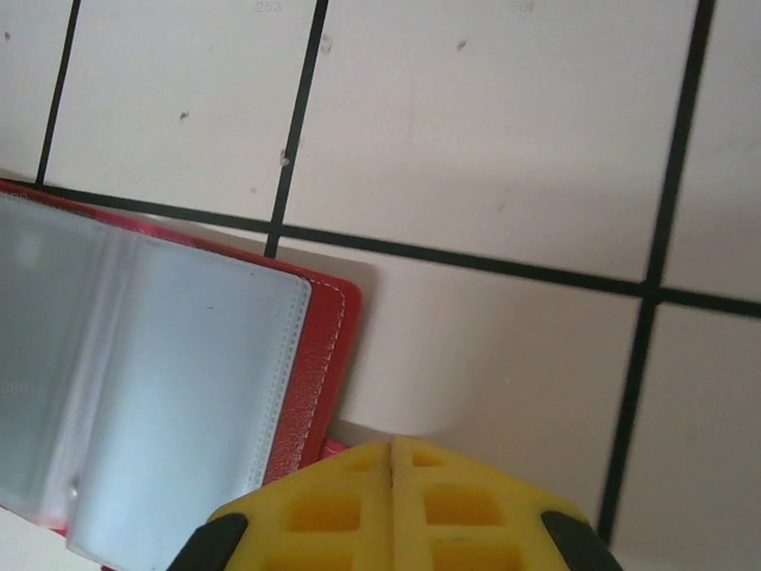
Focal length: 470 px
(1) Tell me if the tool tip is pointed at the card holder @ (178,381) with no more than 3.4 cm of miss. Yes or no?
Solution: No
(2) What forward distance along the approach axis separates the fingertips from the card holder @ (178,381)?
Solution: 4.2 cm
